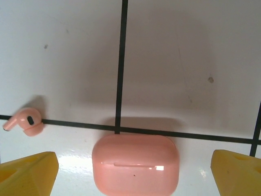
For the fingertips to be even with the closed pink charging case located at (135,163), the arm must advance 0.007 m.
